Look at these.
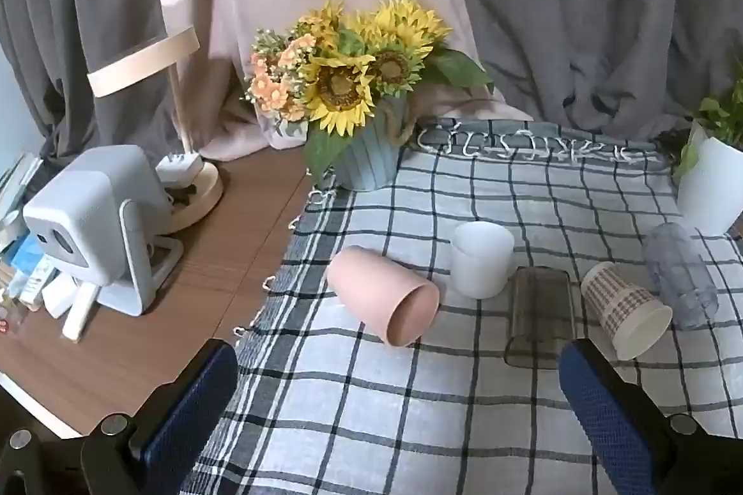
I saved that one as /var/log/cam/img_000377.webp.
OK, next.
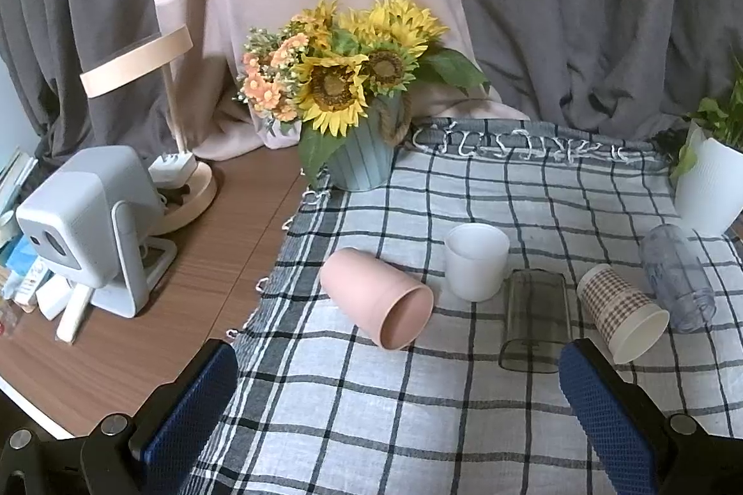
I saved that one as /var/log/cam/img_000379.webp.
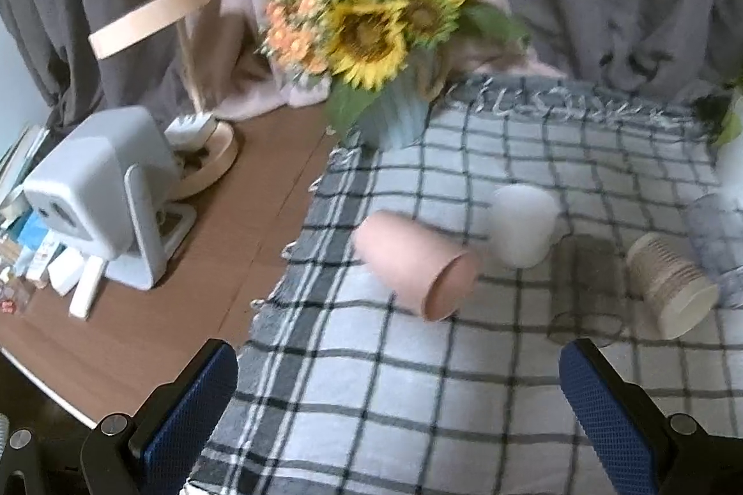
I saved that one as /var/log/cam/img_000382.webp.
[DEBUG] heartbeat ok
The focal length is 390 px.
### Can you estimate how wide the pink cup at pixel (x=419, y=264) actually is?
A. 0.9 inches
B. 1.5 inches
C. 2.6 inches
C. 2.6 inches

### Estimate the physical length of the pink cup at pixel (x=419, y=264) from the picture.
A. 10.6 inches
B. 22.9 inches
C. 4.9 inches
C. 4.9 inches

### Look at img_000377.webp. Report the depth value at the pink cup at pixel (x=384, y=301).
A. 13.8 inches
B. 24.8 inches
A. 13.8 inches

